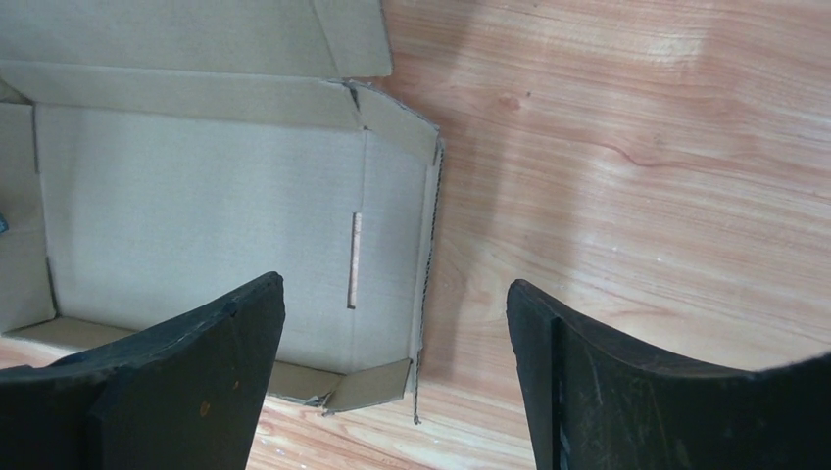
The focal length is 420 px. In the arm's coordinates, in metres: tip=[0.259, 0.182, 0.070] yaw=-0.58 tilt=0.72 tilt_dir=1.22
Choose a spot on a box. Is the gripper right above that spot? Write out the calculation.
Box: at (209, 165)
Spot straight below the gripper: (423, 249)
Offset right in the image ≈ -0.114 m
Offset up in the image ≈ 0.040 m
Image right, in the arm's axes = (cos(yaw), sin(yaw)) = (cos(-0.58), sin(-0.58)) = (0.836, -0.548)
Image up, in the arm's axes = (-sin(yaw), cos(yaw)) = (0.548, 0.836)
Move = offset right · image right + offset up · image up = -0.114 · (0.836, -0.548) + 0.040 · (0.548, 0.836) = (-0.073, 0.096) m
New position = tip + move = (0.259, 0.182) + (-0.073, 0.096) = (0.186, 0.278) m
Length of the move = √((-0.073)² + 0.096²) = 0.121 m
Lined up (within 0.02 m)? 0.121 ≥ 0.02, so no
